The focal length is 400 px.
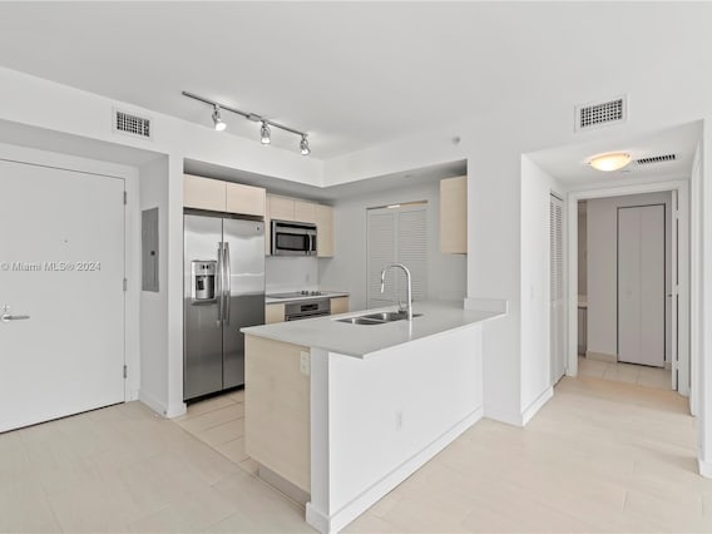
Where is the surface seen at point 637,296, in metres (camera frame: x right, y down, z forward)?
(3.58, 0.38, 5.24)

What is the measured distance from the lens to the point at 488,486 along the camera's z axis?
2.43 metres

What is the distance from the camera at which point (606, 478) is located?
8.35 feet

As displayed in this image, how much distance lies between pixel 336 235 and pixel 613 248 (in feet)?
12.0

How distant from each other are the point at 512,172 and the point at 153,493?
11.2 feet

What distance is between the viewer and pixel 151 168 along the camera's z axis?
3660 millimetres

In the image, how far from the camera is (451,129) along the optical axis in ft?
12.0

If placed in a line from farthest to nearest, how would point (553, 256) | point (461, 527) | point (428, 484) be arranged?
point (553, 256) > point (428, 484) > point (461, 527)

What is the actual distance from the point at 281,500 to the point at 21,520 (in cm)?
136

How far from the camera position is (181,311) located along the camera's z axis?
11.5 ft

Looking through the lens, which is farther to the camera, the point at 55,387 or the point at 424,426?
the point at 55,387

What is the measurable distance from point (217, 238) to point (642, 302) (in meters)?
5.21

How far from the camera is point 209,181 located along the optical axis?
12.4ft

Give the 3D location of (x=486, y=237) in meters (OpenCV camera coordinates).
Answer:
(1.12, -0.25, 3.46)

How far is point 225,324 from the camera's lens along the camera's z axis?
12.8ft

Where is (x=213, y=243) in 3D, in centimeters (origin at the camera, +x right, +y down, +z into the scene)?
(-138, -22, 380)

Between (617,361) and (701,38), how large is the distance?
165 inches

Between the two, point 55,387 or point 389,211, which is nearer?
point 55,387

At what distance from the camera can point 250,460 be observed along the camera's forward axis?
270 centimetres

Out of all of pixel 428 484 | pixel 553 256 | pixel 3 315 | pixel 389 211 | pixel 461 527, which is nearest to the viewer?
pixel 461 527

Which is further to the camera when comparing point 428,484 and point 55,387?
point 55,387

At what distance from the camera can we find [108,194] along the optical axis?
3633mm

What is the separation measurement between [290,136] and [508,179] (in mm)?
2041
